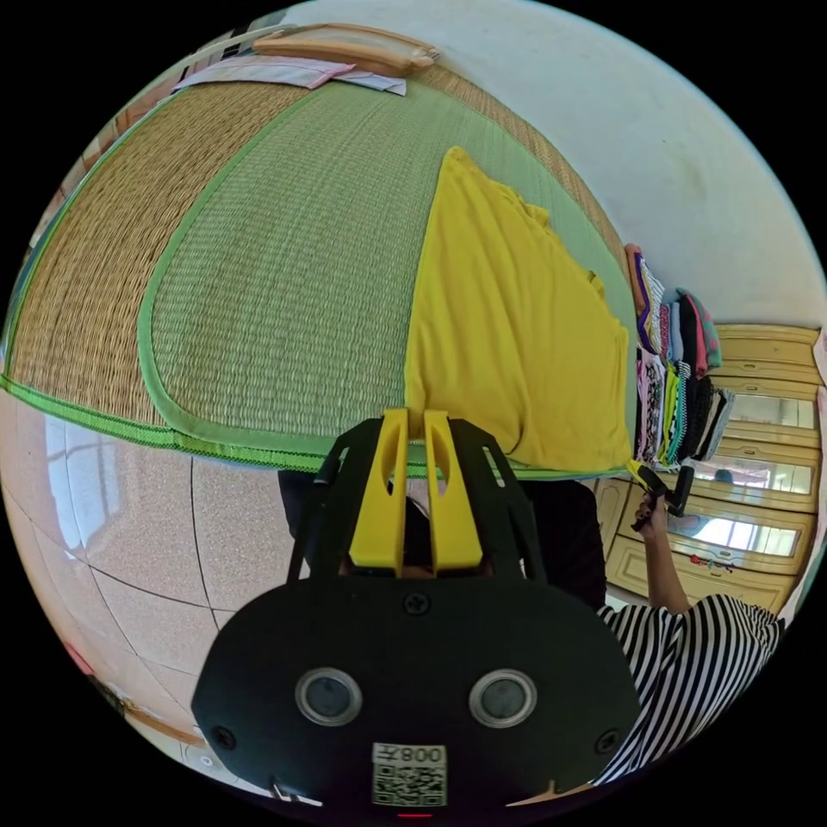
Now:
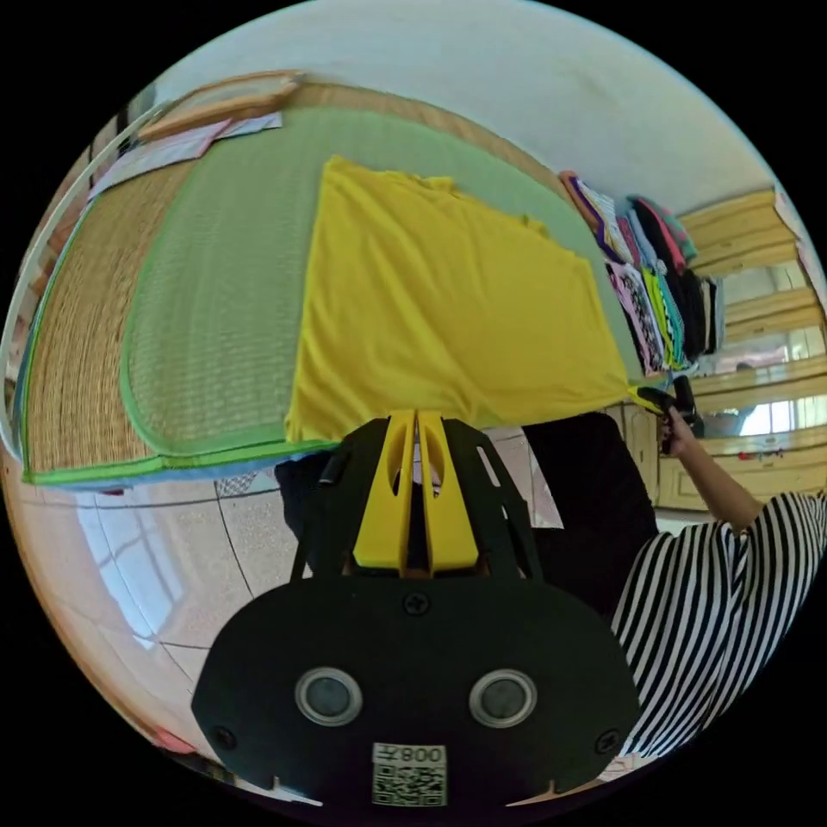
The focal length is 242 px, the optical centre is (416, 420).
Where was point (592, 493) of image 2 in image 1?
[561, 556]
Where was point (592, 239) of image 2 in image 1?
[634, 319]
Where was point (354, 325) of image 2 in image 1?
[441, 359]
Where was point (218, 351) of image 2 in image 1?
[281, 327]
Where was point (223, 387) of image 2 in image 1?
[277, 374]
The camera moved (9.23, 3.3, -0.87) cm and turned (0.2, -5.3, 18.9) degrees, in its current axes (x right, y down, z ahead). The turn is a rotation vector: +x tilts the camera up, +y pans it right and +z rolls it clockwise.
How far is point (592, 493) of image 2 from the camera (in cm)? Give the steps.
In image 1: (561, 556)
Lens distortion: too large to triangulate
Depth: about 44.4 cm
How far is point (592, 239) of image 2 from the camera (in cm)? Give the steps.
In image 1: (634, 319)
Lens distortion: too large to triangulate
Depth: about 66.6 cm
